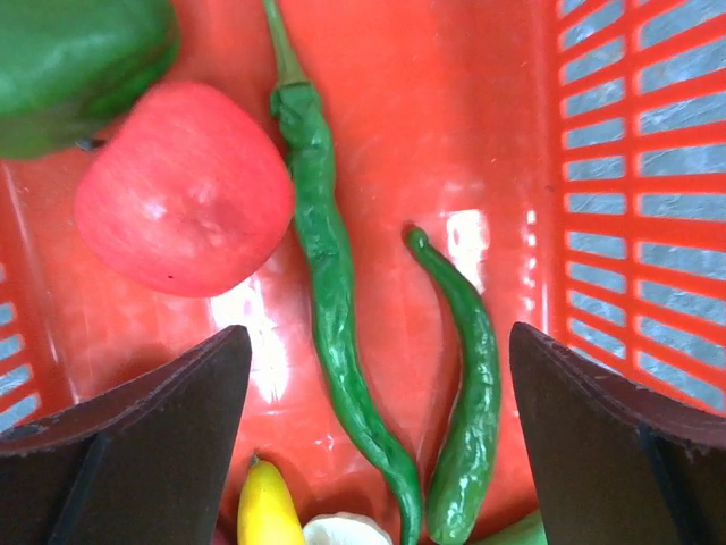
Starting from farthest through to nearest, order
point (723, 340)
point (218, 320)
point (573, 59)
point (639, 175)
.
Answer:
point (218, 320), point (573, 59), point (639, 175), point (723, 340)

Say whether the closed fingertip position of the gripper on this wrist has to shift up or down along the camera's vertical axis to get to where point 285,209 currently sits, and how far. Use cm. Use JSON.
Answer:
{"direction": "up", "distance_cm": 4.3}

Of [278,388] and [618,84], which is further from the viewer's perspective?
[278,388]

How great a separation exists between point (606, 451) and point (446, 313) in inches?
6.42

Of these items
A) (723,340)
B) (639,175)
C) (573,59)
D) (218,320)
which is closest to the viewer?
(723,340)

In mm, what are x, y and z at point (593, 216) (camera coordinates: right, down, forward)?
(99, -24, 206)

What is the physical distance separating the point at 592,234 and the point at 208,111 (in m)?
0.16

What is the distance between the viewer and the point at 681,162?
0.509 ft

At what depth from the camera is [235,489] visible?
25.7 centimetres

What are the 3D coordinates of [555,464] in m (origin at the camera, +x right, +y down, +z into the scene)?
(0.043, 0.043, 0.107)

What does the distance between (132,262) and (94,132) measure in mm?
73

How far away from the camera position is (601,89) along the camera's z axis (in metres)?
0.19

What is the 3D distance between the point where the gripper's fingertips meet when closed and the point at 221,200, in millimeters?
69

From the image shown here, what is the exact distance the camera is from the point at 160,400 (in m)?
0.09

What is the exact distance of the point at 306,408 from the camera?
252mm

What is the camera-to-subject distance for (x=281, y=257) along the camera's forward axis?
23.6 centimetres

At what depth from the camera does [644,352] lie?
0.611 feet

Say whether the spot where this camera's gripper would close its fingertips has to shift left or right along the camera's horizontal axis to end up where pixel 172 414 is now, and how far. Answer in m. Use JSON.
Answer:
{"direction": "left", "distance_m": 0.041}

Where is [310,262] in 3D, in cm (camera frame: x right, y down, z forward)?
(-2.4, -0.4, 22.4)

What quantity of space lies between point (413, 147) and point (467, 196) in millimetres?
35

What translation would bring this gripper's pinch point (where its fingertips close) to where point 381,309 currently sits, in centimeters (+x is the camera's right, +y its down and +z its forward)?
(0.5, -0.1, 9.5)

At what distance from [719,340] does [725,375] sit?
1.1 cm

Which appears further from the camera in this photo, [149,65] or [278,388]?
[278,388]

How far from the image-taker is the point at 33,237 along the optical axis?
0.23 meters

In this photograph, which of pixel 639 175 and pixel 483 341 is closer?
pixel 639 175

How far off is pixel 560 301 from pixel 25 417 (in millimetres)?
254

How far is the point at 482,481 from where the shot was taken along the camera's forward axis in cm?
23.8
